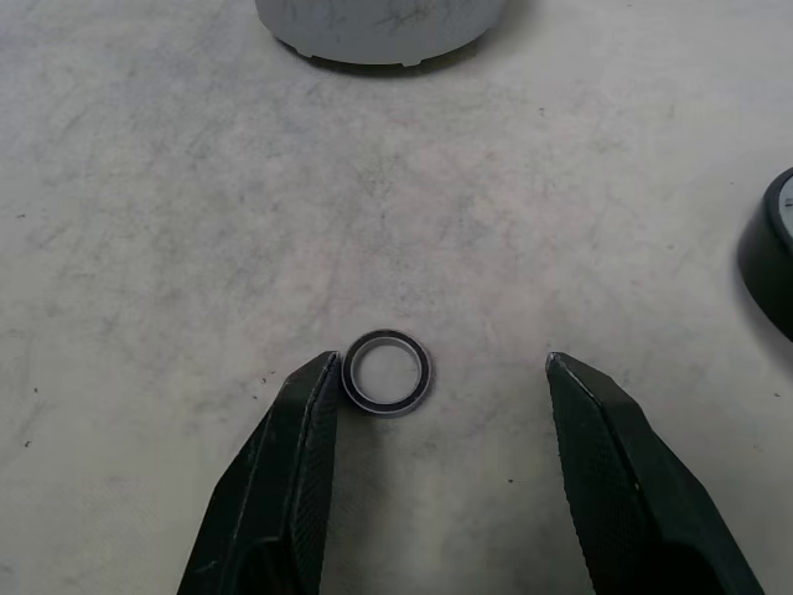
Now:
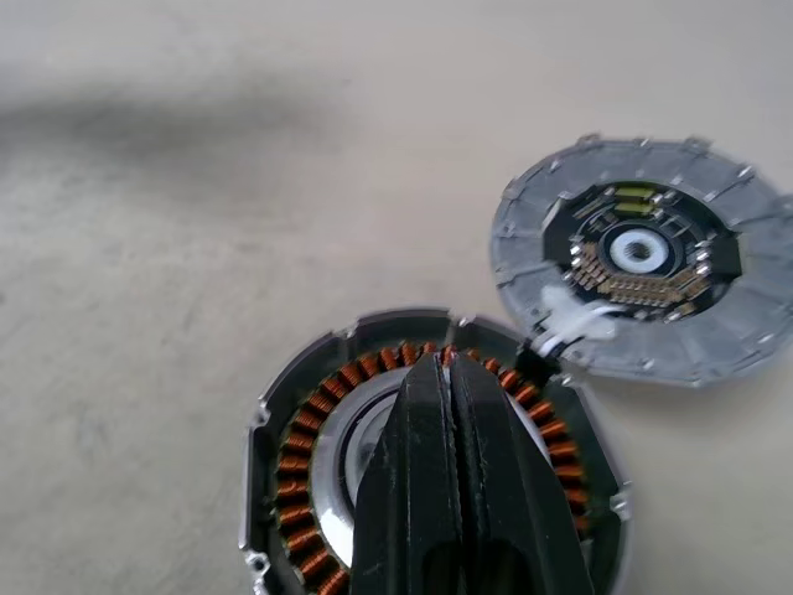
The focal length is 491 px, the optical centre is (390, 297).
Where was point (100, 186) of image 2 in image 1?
out of view
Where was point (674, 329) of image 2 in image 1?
out of view
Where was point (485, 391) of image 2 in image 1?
on the gripper
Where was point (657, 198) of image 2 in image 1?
out of view
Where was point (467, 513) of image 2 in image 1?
on the gripper
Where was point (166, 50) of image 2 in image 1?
out of view
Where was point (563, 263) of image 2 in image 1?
out of view
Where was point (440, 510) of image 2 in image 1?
on the gripper
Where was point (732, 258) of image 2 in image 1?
out of view
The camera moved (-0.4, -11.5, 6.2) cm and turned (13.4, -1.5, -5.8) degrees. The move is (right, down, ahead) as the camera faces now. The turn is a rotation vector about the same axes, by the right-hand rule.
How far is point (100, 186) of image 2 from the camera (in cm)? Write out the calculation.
Match in image 1: out of view, so can't triangulate
Depth by eye ≈ 21.3 cm
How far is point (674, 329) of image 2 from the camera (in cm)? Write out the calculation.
Match in image 1: out of view, so can't triangulate
Depth by eye ≈ 13.2 cm
